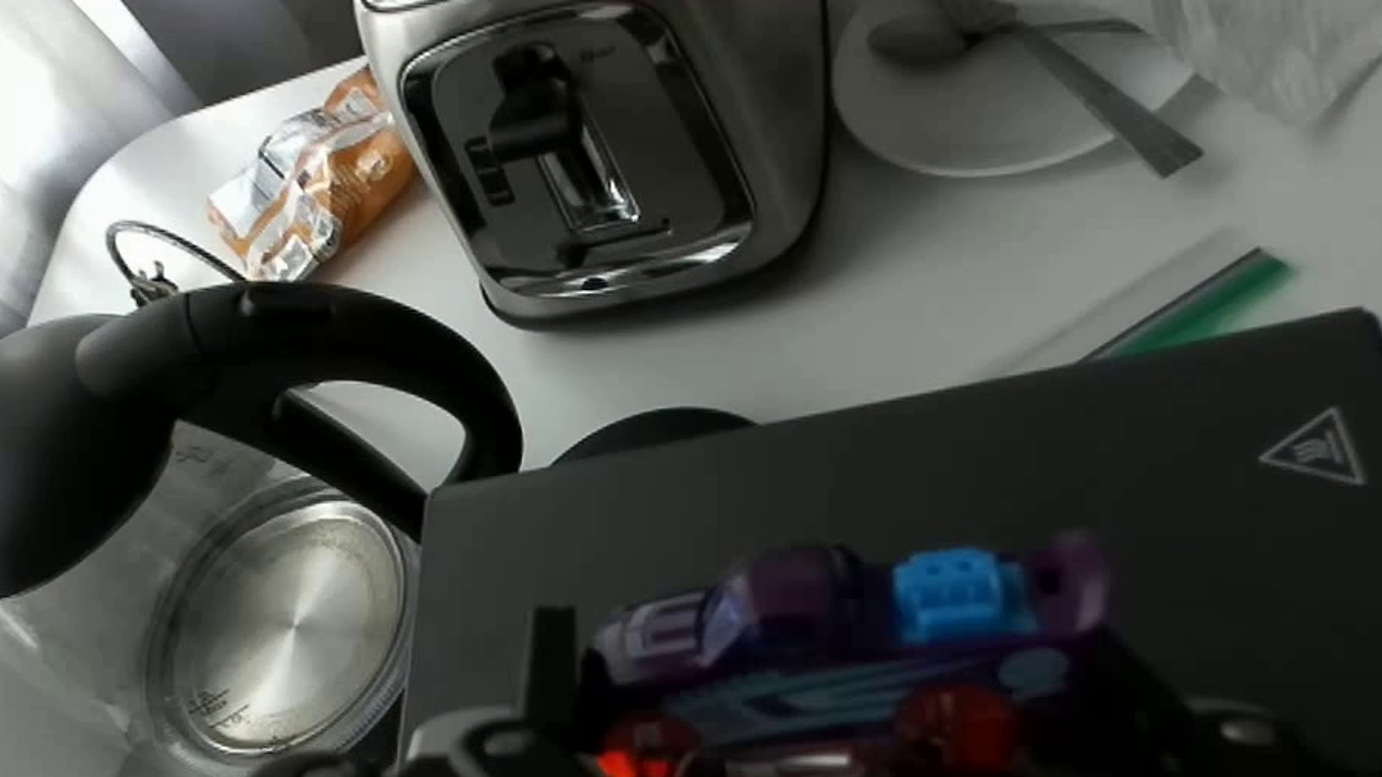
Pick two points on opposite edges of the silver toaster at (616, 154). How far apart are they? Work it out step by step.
Physical size ≈ 18.4 cm
Edge pixels: (415, 154), (823, 154)
Size in the image = 823 - 415 = 408 px
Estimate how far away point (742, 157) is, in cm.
46.4
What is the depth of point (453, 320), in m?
0.589
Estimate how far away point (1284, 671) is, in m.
0.187
